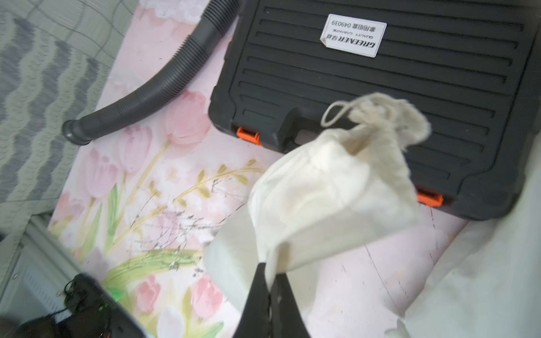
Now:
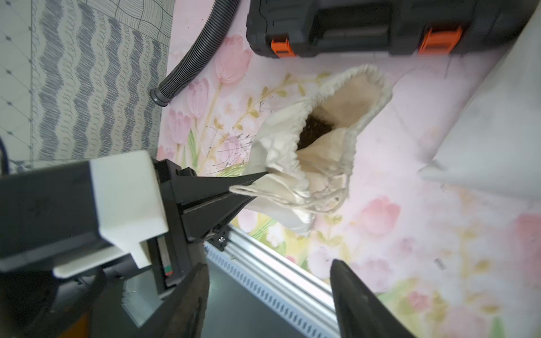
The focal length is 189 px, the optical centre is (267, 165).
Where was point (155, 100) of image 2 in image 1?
[69, 136]
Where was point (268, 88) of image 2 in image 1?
[227, 167]
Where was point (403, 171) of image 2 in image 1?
[366, 313]
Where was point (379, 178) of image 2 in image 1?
[340, 316]
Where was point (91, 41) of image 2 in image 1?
out of view
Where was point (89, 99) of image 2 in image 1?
out of view
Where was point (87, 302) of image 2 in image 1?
moved
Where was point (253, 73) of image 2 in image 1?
[211, 143]
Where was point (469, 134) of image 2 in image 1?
[447, 320]
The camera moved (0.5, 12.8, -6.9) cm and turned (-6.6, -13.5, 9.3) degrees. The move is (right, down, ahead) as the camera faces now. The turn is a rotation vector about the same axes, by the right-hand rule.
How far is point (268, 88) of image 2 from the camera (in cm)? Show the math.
Match in image 1: (227, 167)
Lens distortion: small, but non-square pixels can throw off triangulation
Depth by eye: about 41.8 cm
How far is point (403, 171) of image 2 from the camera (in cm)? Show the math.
Match in image 1: (366, 313)
Lens distortion: small, but non-square pixels can throw off triangulation
Depth by eye: about 31.3 cm
